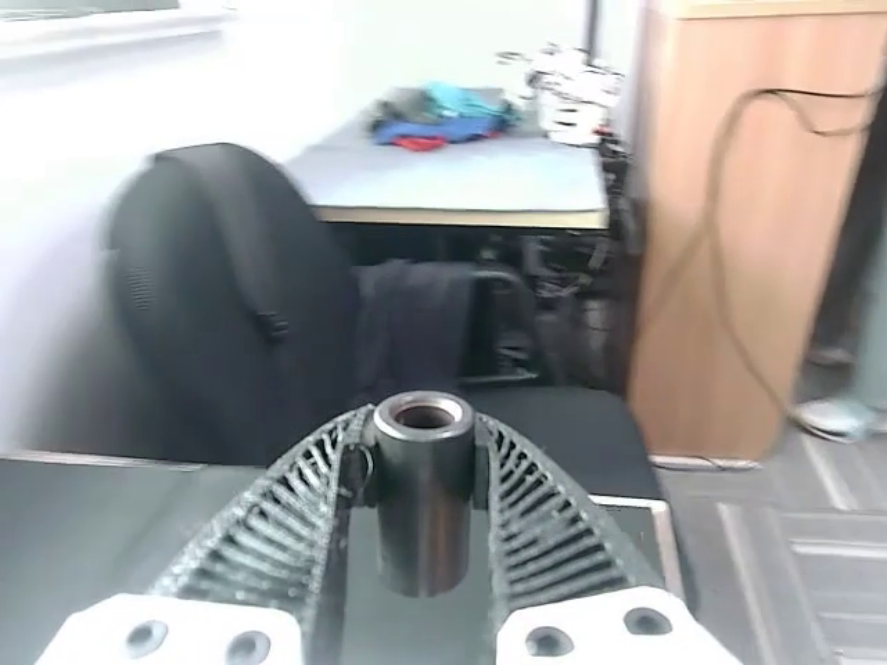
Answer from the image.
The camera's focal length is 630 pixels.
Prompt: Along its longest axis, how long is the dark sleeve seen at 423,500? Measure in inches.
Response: 1.7 inches

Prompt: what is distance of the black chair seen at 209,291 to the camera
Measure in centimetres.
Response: 54.3 centimetres

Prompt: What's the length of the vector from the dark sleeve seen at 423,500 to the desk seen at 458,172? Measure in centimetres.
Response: 76.4 centimetres

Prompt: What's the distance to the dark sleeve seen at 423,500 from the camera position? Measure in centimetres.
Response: 12.1 centimetres

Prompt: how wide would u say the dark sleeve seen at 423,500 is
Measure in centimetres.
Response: 1.9 centimetres

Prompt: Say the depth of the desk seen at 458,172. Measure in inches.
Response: 33.4 inches

